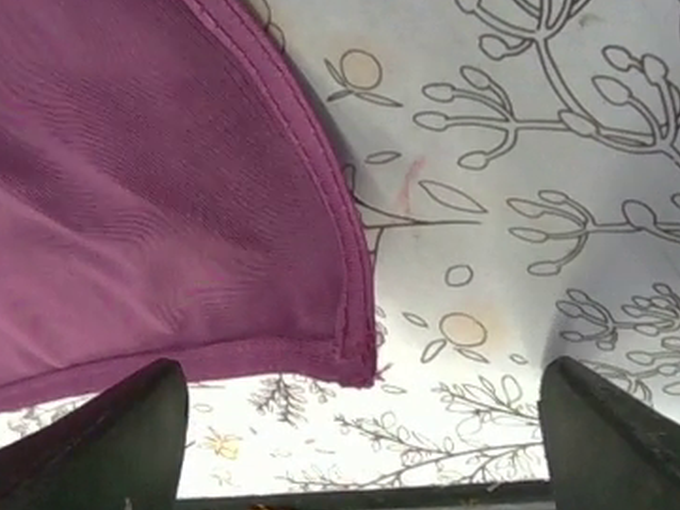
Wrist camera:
Is the separation between point (622, 488) and the camera under 8 cm? Answer yes or no.
=> No
Which of point (483, 381) or point (147, 465) is the shorter distance from the camera?
=> point (147, 465)
please estimate depth for point (34, 140)
Give it in centimeters. No need to be exact. Number only.
=> 17
distance camera point (178, 337)
Give it in centimeters. No need to be exact. Number only.
=> 19
